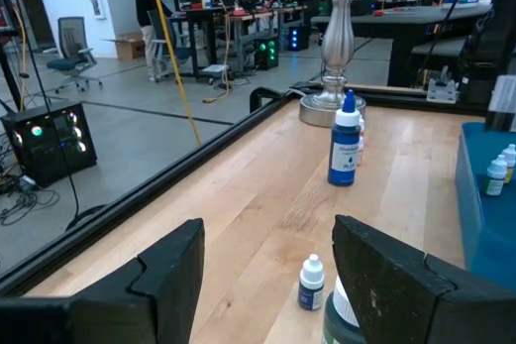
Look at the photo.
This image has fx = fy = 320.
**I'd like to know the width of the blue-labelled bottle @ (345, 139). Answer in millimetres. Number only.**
31

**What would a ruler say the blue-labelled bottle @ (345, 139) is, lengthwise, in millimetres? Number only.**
116

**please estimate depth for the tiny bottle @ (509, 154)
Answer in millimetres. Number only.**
364

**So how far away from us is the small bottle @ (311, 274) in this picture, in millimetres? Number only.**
234

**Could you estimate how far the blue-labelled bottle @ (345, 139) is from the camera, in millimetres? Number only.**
384

